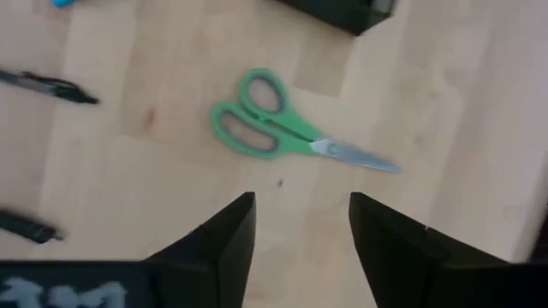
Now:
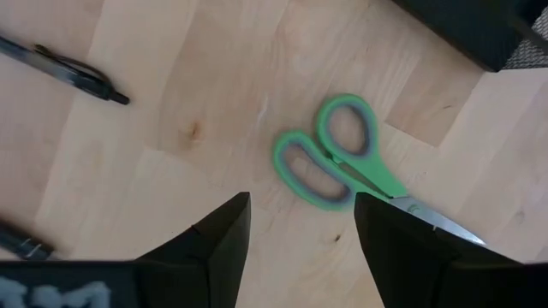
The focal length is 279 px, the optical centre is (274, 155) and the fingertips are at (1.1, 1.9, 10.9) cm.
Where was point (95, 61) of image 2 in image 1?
[68, 76]
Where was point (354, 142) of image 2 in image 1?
[273, 104]
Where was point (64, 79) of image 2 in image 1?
[47, 92]
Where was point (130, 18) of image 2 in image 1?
[89, 43]
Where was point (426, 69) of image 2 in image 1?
[314, 42]
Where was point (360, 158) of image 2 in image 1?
[279, 114]
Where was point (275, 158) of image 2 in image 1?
[215, 126]
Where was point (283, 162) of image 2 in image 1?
[223, 128]
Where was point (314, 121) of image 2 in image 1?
[238, 93]
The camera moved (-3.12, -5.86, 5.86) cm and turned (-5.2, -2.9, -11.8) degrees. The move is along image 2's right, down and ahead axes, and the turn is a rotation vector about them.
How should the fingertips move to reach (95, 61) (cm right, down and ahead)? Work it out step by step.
Match in image 1: (68, 76)
Lens distortion: small
Without the rotation = (68, 76) rotated by (5.2, 2.9, 11.8) degrees = (105, 12)
Shift in y = 12 - 61 = -49 px
Pixels from centre = 12 - 155 = -143 px
Depth = (focal length * move down - pixels from centre * move ahead) / shift = (279 * (-5.86) - (-143) * 5.86) / (-49) = (-1634.94 - (-837.98)) / (-49) = -796.96 / (-49) = 16.3 cm
Right of the camera: about -10.6 cm
Down from the camera: about -5.6 cm
From the fingertips = (right, down, depth) - fingertips = (-10.6, -5.6, 16.3) - (1.1, 1.9, 10.9) = (-11.7, -7.5, 5.4) cm
Between the fingers? no
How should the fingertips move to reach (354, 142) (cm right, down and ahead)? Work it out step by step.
Match in image 1: (273, 104)
Lens distortion: small
Without the rotation = (273, 104) rotated by (5.2, 2.9, 11.8) degrees = (301, 80)
Shift in y = 80 - 142 = -62 px
Pixels from centre = 80 - 155 = -75 px
Depth = (focal length * move down - pixels from centre * move ahead) / shift = (279 * (-5.86) - (-75) * 5.86) / (-62) = (-1634.94 - (-439.5)) / (-62) = -1195.44 / (-62) = 19.3 cm
Right of the camera = (x - centre x) * depth / focal length = (354 - 274) * 19.3 / 279 = 5.5 cm
Down from the camera = (y - centre y) * depth / focal length = (142 - 155) * 19.3 / 279 = -0.9 cm
From the fingertips = (right, down, depth) - fingertips = (5.5, -0.9, 19.3) - (1.1, 1.9, 10.9) = (4.4, -2.8, 8.4) cm
Between the fingers? no
